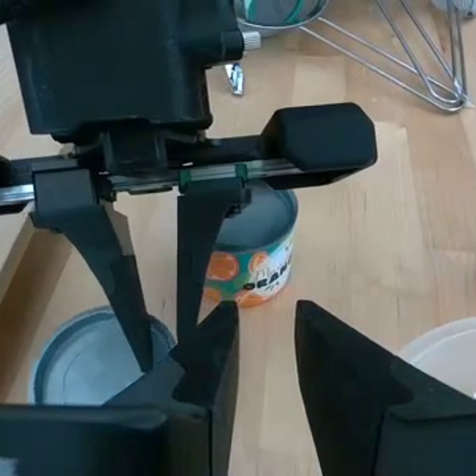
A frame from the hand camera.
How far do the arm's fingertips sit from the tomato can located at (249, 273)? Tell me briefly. Estimated at 12.5 cm.
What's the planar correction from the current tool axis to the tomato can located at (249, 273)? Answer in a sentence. It's 0.3 cm to the right and 4.0 cm down in the gripper's frame.
